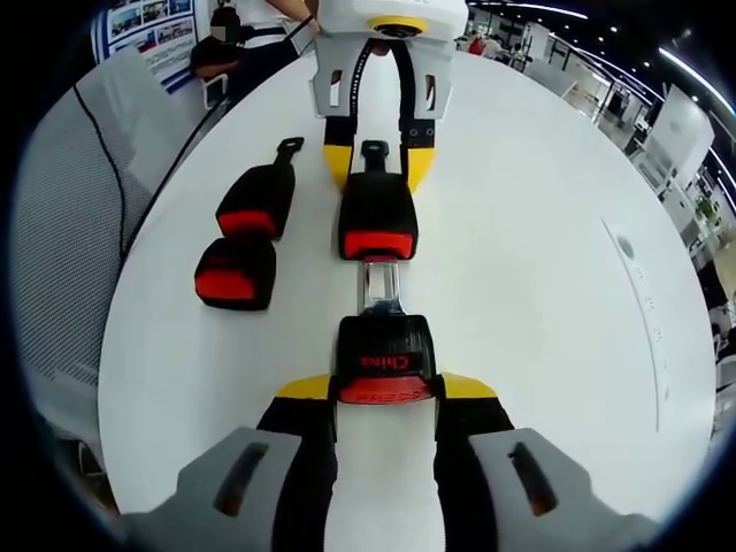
(1) Checking: how far is the spot at pixel (x=521, y=155) from my camera right now? Give it in cm. Just the number.
Solution: 28.0
(2) Less than 6 centimeters between the lens and the spot at pixel (x=406, y=75)? Return a boolean.
Solution: False
(3) I'm trying to figure out if the spot at pixel (x=506, y=423) or the spot at pixel (x=426, y=386) is closer to the camera. Which?
Solution: spot at pixel (x=506, y=423)
(4) In this picture, how far from the camera is the spot at pixel (x=399, y=265)? Give it in cm. Just the number.
Solution: 17.0
(5) Need depth of the spot at pixel (x=280, y=393) from the camera. Give it in cm. Just the number.
Solution: 8.4
(6) Estimate the real-world distance between the spot at pixel (x=280, y=393) and the spot at pixel (x=447, y=343). Give it in cm. Just the number.
Solution: 10.2
